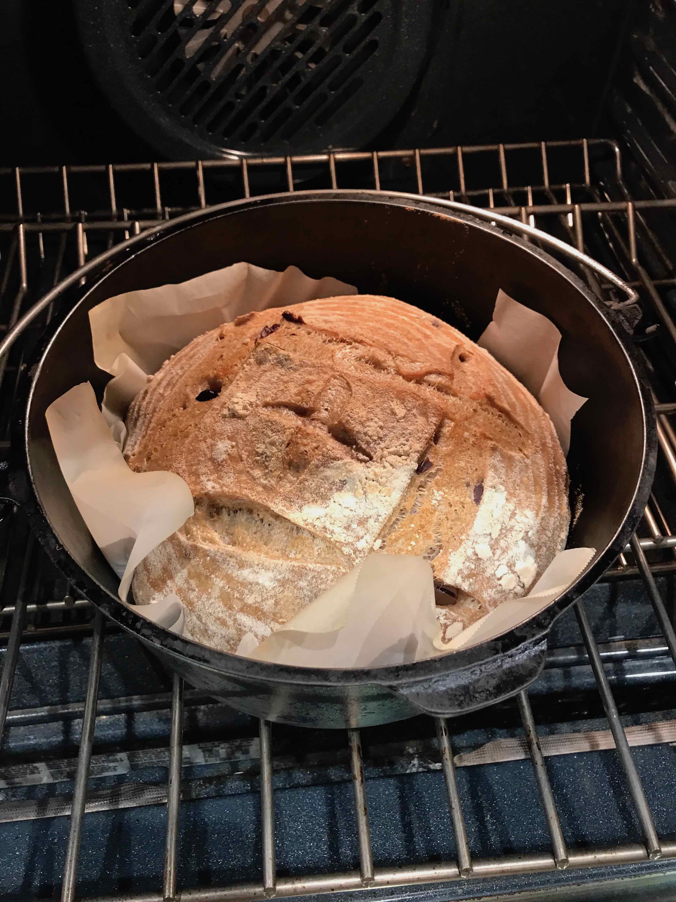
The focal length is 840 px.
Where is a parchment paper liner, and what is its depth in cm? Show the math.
Position in the image: (163, 498)
Edges: (77, 385), (560, 593)
Size in the image = √((560 - 77)² + (593 - 385)²) = 526 px
Physical size ≈ 23.4 cm
Depth = focal length × physical size / size in the image = 840 × 23.4 / 526 = 37.4 cm
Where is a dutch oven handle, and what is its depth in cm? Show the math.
Position in the image: (476, 681)
Edges: (407, 701), (544, 658)
Size in the image = √((544 - 407)² + (701 - 658)²) = 144 px
Physical size ≈ 5.3 cm
Depth = focal length × physical size / size in the image = 840 × 5.3 / 144 = 30.9 cm
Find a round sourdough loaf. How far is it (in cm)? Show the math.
Position in the image: (344, 464)
Edges: (132, 468), (564, 461)
Size in the image = √((564 - 132)² + (468 - 461)²) = 432 px
Physical size ≈ 19.5 cm
Depth = focal length × physical size / size in the image = 840 × 19.5 / 432 = 37.9 cm
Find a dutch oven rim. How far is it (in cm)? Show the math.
Position in the image: (296, 671)
Edges: (12, 450), (652, 468)
Size in the image = √((652 - 12)² + (468 - 450)²) = 640 px
Physical size ≈ 24.0 cm
Depth = focal length × physical size / size in the image = 840 × 24.0 / 640 = 31.5 cm
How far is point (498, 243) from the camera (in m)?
0.411
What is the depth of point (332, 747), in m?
0.415
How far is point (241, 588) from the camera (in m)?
0.352
